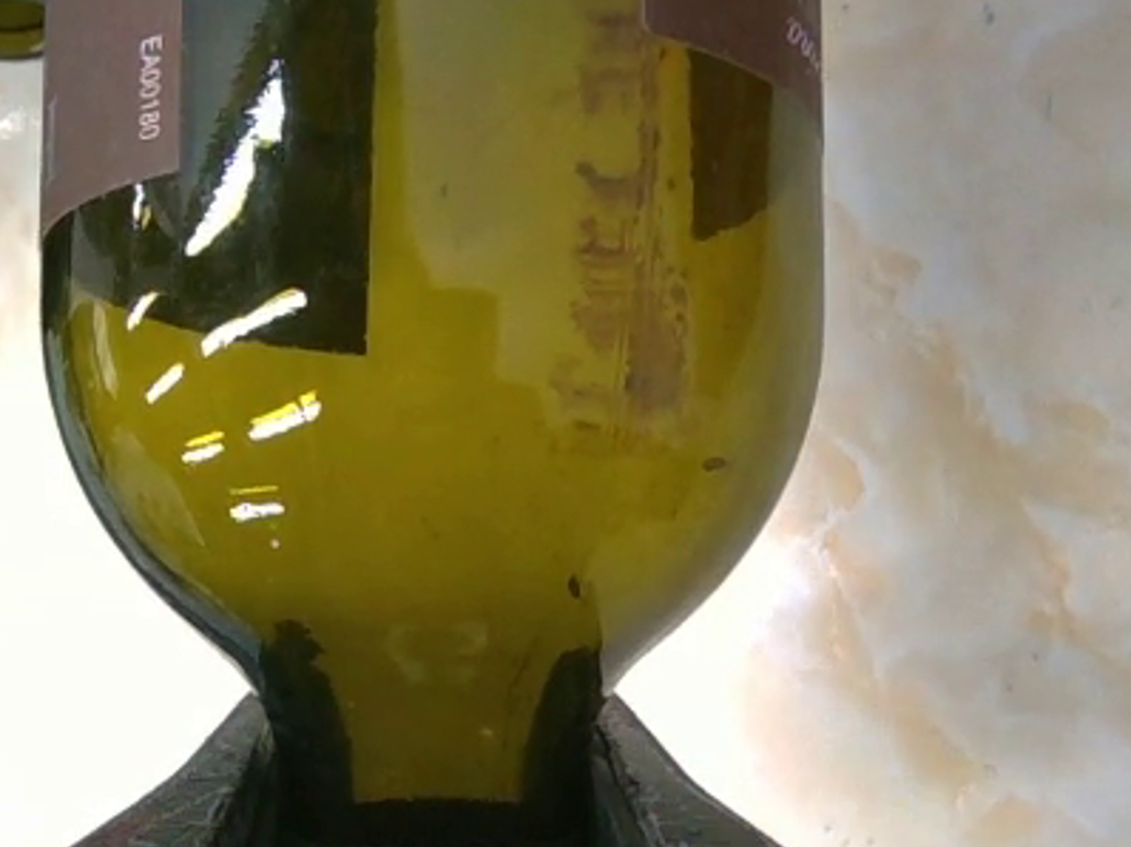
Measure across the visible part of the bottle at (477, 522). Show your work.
Actual span ≈ 5.6 cm
Endpoints: (106, 522), (760, 522)
Apparent span = 760 - 106 = 654 px
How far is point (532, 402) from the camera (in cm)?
9.2
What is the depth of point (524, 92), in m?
0.089
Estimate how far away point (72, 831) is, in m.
0.312
